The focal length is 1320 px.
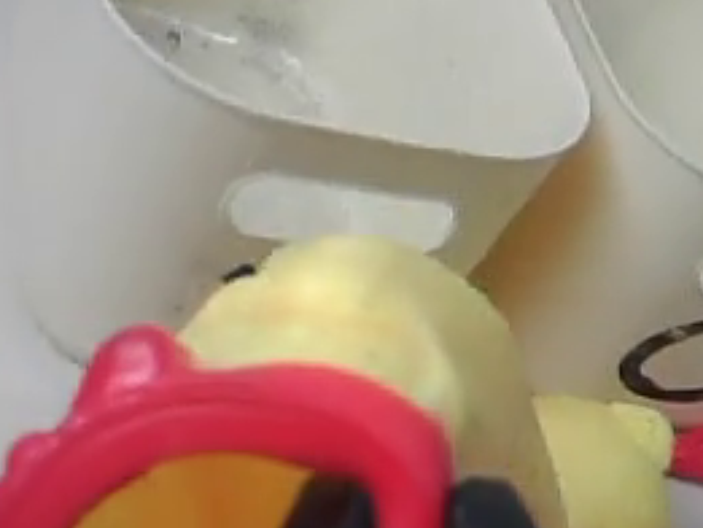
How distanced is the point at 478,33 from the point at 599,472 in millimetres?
192

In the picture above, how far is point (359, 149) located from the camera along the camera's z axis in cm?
40.0

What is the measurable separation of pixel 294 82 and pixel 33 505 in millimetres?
532

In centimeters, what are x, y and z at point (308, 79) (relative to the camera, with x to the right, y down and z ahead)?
(-2.1, -9.1, 65.3)

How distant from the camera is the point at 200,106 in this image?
38.7 cm

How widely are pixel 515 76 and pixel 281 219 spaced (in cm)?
12.8

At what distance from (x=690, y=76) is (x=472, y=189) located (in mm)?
327

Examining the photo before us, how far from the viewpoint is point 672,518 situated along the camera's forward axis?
553mm

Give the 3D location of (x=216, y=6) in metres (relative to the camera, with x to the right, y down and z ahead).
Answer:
(-0.066, -0.126, 0.646)

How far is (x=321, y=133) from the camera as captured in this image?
15.46 inches

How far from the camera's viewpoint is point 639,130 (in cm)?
47.9

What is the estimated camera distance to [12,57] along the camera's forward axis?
56.0 centimetres

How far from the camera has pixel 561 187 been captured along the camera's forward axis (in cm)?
51.9

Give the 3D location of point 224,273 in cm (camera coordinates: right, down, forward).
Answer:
(-4.2, 0.3, 44.2)

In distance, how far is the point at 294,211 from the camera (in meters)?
0.42

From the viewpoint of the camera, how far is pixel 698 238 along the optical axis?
1.582ft
